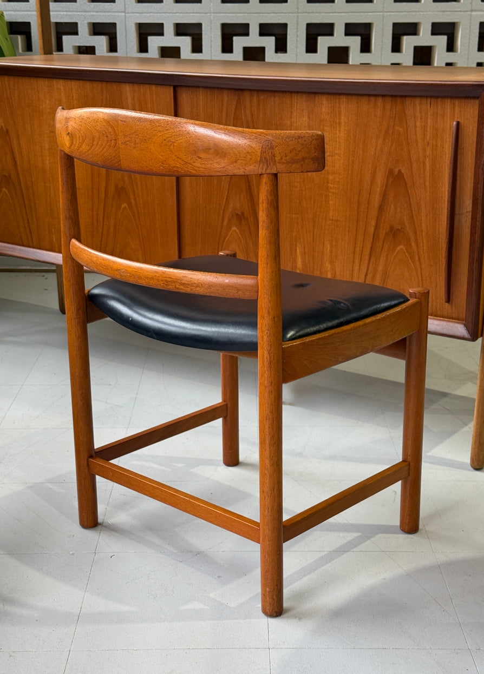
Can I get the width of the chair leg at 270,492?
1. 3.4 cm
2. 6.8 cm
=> 1. 3.4 cm
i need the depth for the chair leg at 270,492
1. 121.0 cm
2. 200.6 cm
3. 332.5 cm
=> 2. 200.6 cm
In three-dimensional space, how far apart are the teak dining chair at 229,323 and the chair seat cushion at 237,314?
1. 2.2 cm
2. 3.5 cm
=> 2. 3.5 cm
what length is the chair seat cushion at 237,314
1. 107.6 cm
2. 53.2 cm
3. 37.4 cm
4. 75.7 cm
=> 2. 53.2 cm
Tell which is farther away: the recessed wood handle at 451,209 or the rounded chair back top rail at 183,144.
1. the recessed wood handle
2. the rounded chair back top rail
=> 1. the recessed wood handle
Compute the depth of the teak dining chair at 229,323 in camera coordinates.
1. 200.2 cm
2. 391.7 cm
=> 1. 200.2 cm
